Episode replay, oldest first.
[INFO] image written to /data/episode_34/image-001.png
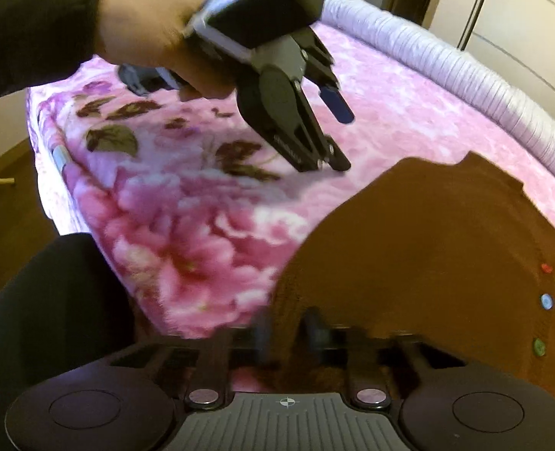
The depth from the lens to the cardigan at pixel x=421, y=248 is 8.0 inches.
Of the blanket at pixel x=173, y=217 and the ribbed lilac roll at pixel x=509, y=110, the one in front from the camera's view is the blanket.
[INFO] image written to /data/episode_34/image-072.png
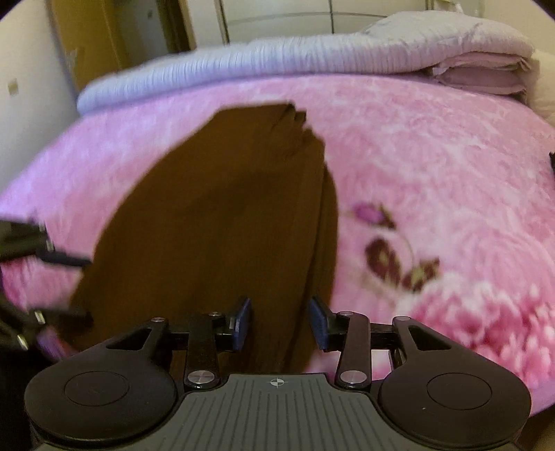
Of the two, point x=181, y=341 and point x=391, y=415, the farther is point x=181, y=341.
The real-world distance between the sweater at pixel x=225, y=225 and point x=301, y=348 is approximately 4.7 inches.
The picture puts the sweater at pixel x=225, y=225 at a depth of 8.5 inches.
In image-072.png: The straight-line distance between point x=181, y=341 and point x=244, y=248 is 4.6 inches.
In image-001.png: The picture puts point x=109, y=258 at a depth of 6.7 inches.
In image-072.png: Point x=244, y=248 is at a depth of 7.7 inches.
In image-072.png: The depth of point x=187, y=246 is 8.0 inches.
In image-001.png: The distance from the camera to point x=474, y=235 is 9.0 inches.
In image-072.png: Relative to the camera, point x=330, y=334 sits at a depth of 3.6 inches.
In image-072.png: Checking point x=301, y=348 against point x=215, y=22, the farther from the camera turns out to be point x=215, y=22.
